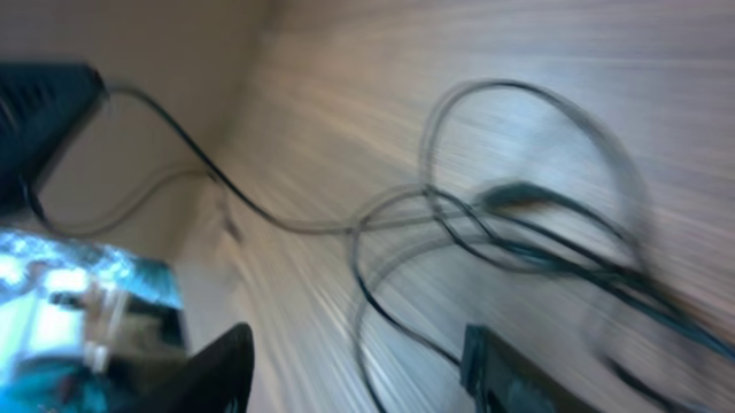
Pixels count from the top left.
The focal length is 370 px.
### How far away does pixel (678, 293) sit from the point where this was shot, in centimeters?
15.4

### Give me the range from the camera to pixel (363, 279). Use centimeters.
31.0

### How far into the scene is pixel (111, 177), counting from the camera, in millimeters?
685

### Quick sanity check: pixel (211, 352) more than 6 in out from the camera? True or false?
False

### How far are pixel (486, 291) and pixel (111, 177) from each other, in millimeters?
719

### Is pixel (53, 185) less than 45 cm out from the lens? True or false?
False

